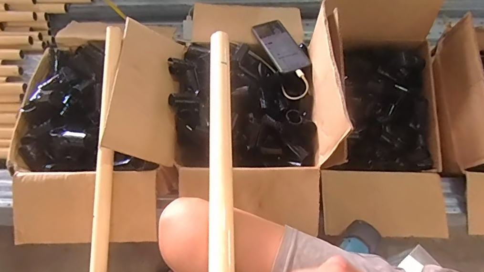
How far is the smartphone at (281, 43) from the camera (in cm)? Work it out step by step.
Opposite edges: (265, 22), (297, 70)
Real span parallel to the image plane ≈ 12.6 cm
Span in the image = √((297 - 265)² + (70 - 22)²) = 58 px
Focal length ≈ 350 px
Distance = focal length · real span / span in the image = 350 · 12.6 / 58 = 76.0 cm
